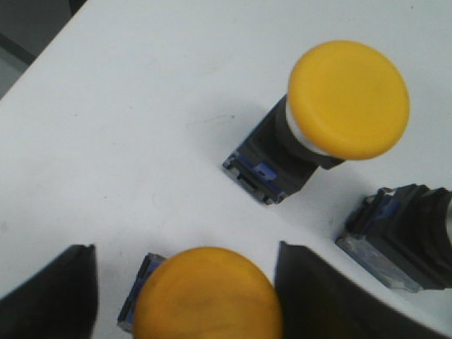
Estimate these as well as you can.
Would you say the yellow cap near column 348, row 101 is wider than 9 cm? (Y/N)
N
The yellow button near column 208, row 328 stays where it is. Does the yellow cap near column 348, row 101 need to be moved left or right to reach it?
left
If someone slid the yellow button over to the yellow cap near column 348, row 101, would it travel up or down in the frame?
up
